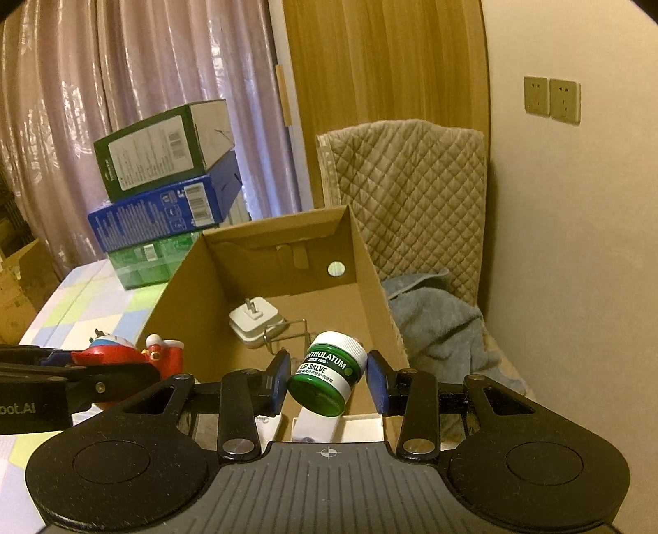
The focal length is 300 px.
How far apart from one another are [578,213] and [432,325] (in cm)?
41.1

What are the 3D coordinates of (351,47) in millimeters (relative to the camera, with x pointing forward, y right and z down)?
(529, 50, -519)

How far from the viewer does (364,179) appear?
0.653m

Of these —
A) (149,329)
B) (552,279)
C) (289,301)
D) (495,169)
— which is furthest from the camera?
(495,169)

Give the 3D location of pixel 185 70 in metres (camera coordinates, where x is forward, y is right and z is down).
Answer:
(1.074, -0.671, -1.004)

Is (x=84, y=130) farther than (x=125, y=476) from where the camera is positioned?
Yes

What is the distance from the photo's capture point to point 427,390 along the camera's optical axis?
0.082m

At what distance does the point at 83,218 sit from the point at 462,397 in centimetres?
197.3

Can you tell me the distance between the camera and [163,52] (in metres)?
0.995

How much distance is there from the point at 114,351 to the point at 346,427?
0.720 ft

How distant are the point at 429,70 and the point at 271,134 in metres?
0.959

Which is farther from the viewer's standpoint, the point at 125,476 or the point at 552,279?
the point at 552,279

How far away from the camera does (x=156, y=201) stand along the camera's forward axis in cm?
46.2

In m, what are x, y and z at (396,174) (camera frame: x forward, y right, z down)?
(0.653, 0.153, -0.247)

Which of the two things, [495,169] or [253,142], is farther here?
[253,142]

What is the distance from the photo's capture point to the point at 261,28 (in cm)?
101.8

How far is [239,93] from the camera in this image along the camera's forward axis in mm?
1204

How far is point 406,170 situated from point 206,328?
0.538 m

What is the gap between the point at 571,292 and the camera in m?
0.530

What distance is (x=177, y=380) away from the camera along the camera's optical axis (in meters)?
0.083

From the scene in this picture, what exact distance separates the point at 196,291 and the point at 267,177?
1.291 m

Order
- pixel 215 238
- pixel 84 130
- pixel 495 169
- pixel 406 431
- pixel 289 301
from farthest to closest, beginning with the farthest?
pixel 84 130, pixel 495 169, pixel 289 301, pixel 215 238, pixel 406 431

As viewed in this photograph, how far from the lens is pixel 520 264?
71.1 centimetres
